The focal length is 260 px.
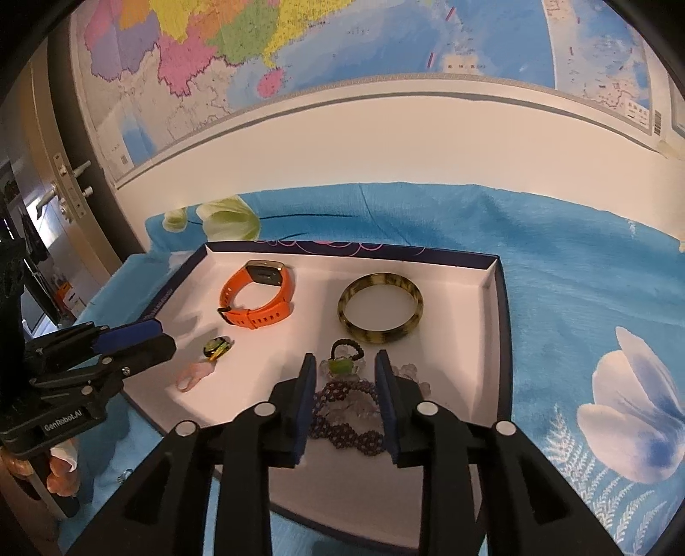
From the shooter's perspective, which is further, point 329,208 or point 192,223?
point 192,223

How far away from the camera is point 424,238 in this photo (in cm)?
24.7

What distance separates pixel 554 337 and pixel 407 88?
0.24 metres

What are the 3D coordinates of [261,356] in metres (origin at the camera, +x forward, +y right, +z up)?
(0.182, -0.061, -0.044)

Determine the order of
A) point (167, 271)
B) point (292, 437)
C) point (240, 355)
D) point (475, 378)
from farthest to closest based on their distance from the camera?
point (167, 271)
point (240, 355)
point (475, 378)
point (292, 437)

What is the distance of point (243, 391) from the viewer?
164 mm

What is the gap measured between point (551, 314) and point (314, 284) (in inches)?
7.73

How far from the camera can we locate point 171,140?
0.28 meters

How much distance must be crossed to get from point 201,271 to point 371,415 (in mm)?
243

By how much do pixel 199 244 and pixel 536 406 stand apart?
46.2cm

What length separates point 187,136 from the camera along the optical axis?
0.27 m

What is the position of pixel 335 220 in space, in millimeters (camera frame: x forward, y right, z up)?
(273, -9, 81)

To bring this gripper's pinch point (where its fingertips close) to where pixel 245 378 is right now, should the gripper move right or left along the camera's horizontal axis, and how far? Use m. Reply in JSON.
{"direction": "left", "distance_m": 0.071}

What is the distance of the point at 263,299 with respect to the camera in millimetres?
222

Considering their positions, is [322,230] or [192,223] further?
[192,223]

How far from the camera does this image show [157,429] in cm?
12.1

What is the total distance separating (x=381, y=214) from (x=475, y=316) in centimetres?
13.6

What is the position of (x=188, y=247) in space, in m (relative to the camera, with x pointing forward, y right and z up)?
(0.390, -0.269, 0.083)

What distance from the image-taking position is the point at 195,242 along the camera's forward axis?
0.38 meters

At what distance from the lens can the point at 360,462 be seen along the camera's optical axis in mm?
120

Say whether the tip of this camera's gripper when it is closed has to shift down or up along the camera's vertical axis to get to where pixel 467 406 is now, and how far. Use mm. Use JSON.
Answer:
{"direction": "down", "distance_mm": 27}

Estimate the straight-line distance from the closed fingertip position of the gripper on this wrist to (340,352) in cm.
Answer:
4.2

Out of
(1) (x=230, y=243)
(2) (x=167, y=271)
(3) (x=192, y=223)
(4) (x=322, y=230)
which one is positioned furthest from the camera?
(3) (x=192, y=223)

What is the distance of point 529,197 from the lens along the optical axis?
195 mm

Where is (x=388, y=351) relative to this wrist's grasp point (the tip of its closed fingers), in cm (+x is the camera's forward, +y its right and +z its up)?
(3.7, 2.7, 0.0)

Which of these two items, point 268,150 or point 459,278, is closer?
point 459,278

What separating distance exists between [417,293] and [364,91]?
0.19 metres
